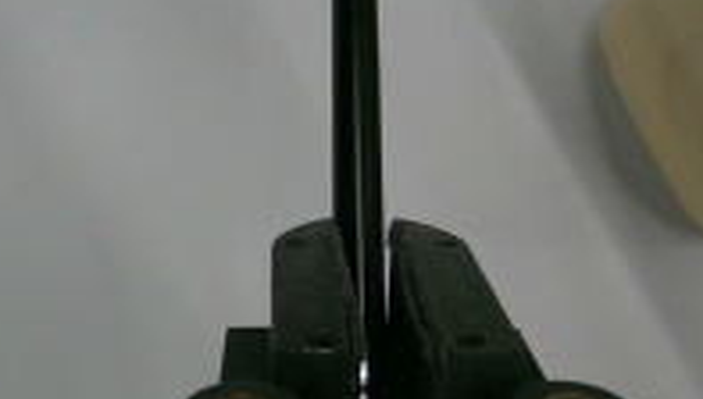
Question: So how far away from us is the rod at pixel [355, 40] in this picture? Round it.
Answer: Its depth is about 0.10 metres.

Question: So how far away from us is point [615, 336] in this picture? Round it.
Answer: Its depth is about 0.22 metres.

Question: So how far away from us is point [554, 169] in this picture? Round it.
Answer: Its depth is about 0.22 metres.

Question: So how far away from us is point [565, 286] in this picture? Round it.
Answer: Its depth is about 0.22 metres.

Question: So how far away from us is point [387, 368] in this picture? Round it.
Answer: Its depth is about 0.09 metres.

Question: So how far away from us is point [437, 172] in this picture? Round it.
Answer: Its depth is about 0.22 metres.

